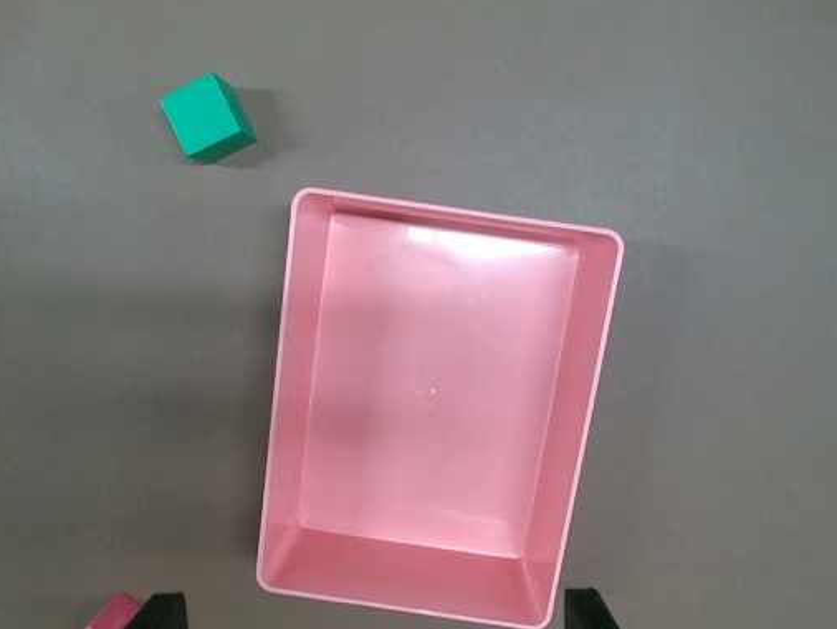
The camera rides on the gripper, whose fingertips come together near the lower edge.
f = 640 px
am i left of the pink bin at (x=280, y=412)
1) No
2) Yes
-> 1)
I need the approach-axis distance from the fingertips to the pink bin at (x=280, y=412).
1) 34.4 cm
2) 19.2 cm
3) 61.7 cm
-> 1)
